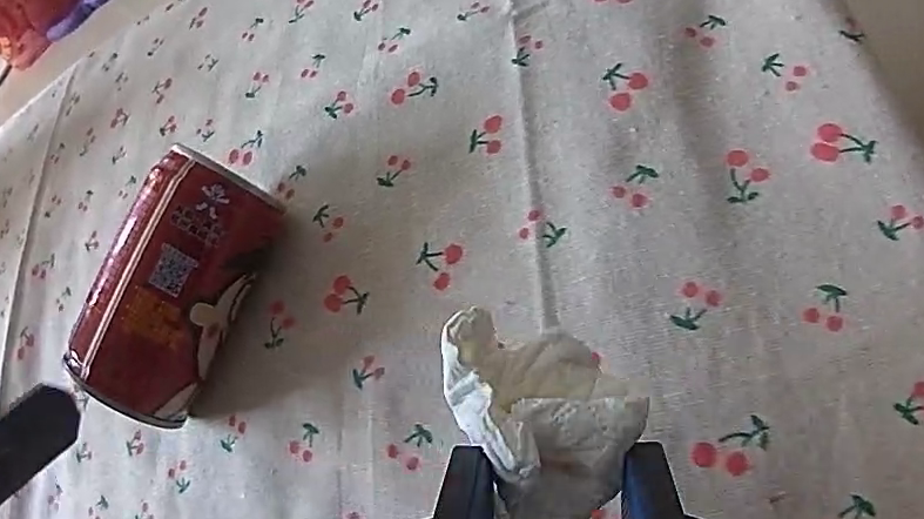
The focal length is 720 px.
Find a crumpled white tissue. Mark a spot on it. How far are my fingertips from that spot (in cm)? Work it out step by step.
Where the fingertips would meet: at (565, 483), depth ≈ 12.9 cm
Crumpled white tissue: at (544, 422), depth ≈ 11.9 cm
Ahead = object depth - fingertip depth = 11.9 - 12.9 = -1.0 cm
Right of the fingertips ≈ -0.4 cm
Down from the fingertips ≈ -1.4 cm
Total distance = sqrt(ahead^2 + right^2 + down^2) = sqrt((-1.0)^2 + (-0.4)^2 + (-1.4)^2) = 1.8 cm
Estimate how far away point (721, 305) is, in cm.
18.0
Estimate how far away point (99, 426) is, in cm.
25.6
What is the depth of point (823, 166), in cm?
18.7
